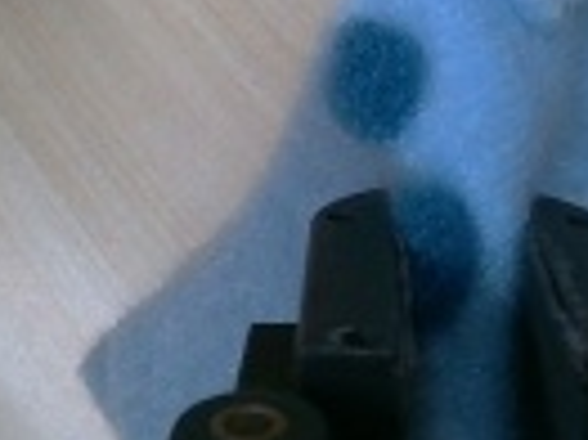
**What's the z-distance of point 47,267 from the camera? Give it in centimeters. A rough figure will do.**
17

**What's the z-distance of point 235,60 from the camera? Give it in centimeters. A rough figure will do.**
17

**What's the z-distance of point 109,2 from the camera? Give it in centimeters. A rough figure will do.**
18

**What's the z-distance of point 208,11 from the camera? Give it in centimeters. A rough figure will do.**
17

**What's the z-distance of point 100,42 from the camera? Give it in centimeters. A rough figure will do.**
18

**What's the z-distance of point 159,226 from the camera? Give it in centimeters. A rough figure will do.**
17

